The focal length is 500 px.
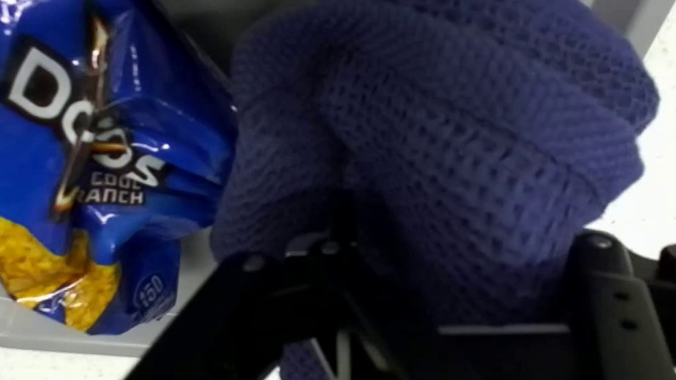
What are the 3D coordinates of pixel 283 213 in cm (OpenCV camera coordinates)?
(-1.5, 0.7, 14.2)

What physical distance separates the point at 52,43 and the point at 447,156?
0.122 metres

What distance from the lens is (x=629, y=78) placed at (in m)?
0.122

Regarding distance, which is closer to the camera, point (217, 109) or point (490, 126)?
point (490, 126)

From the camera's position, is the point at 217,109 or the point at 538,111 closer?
the point at 538,111

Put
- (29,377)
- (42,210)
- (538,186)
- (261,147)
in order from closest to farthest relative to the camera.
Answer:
(538,186) < (261,147) < (42,210) < (29,377)

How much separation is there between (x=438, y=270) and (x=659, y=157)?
171 millimetres

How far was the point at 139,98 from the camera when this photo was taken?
0.144m

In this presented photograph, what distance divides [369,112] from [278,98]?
0.027 meters

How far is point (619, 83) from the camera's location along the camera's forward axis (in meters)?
0.122

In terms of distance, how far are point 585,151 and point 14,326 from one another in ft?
0.928

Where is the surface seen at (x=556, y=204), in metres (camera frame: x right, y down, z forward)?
(0.049, 0.003, 0.112)

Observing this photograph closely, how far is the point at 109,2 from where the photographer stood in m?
0.143

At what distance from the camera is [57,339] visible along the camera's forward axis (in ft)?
0.879

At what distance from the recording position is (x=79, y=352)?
273 mm

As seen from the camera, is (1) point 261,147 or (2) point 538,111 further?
(1) point 261,147

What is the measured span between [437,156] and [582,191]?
3.5cm

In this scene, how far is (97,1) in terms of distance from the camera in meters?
0.144

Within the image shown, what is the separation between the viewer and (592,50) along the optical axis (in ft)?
0.392

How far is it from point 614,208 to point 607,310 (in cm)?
18.3

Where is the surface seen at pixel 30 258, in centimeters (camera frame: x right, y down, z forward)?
(-10.5, 2.3, 17.4)

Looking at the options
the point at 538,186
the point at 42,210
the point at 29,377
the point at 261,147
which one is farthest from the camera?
the point at 29,377

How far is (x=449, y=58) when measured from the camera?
0.114m
